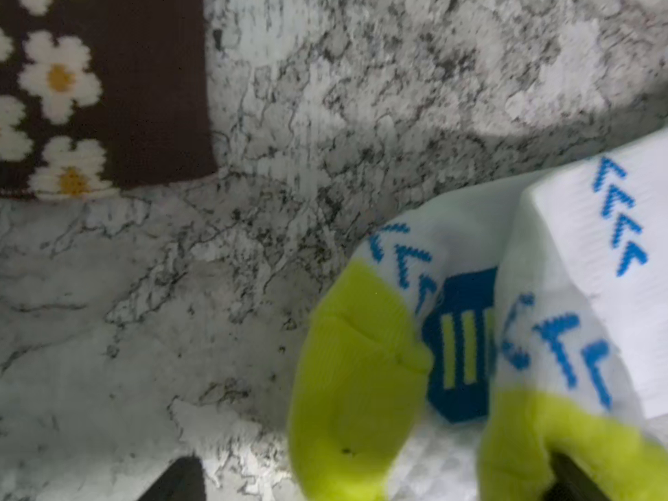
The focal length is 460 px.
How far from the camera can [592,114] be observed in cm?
15.6

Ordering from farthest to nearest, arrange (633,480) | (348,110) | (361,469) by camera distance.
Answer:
(348,110)
(361,469)
(633,480)

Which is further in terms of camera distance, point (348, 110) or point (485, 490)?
point (348, 110)

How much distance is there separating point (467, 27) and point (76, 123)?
0.12 m

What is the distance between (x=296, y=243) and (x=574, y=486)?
0.09m

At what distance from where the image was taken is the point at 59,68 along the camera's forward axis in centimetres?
11.8

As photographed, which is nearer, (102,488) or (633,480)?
(633,480)

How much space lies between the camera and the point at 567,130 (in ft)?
0.51

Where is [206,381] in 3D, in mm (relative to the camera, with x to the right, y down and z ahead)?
(-36, 35, 137)

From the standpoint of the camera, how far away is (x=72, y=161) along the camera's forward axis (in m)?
0.12

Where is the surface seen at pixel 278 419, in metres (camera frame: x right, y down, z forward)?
(-0.016, 0.047, 0.143)

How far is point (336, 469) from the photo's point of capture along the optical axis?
11.5 centimetres

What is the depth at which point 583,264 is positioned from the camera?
5.05 inches

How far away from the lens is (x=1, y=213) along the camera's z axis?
123mm

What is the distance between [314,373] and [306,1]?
0.322ft

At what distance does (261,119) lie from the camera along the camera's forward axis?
0.437 ft

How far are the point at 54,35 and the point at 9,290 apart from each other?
0.06 m

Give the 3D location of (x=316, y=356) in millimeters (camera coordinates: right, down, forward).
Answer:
(-4, 24, 113)

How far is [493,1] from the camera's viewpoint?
0.473ft

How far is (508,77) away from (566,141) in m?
0.03

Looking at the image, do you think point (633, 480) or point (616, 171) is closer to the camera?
point (633, 480)

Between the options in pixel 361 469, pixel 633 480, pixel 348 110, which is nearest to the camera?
pixel 633 480

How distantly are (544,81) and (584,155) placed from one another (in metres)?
0.03
